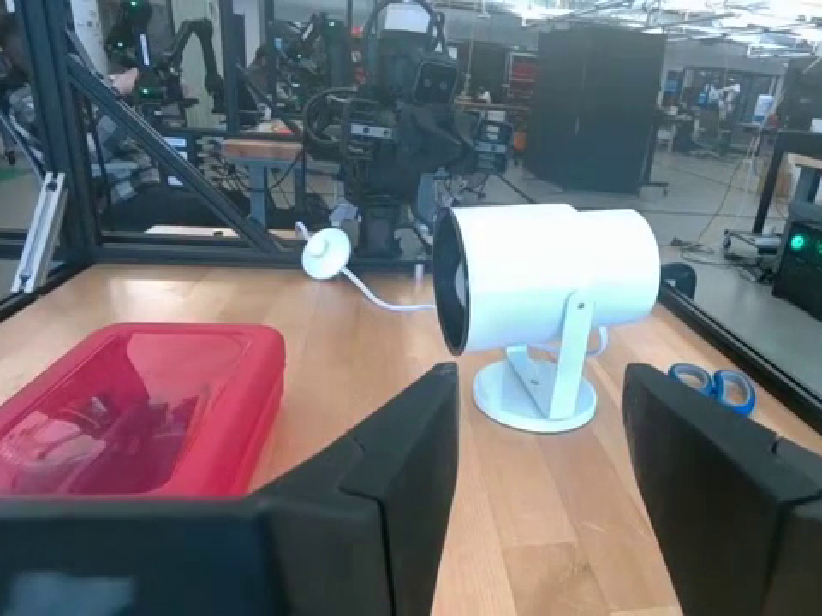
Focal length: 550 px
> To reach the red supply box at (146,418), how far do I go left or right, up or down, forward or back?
To get to the red supply box at (146,418): 23.8 cm to the left, 14.3 cm down and 22.5 cm forward.
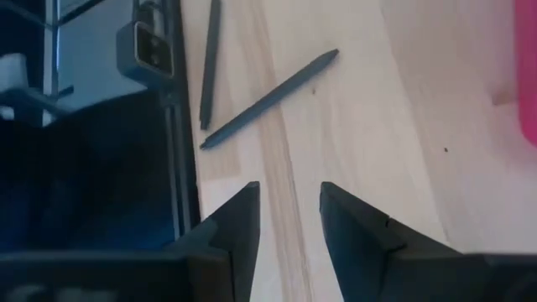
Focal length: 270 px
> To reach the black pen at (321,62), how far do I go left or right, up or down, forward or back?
To get to the black pen at (321,62): 3.5 cm to the right, 4.6 cm up and 14.0 cm forward.
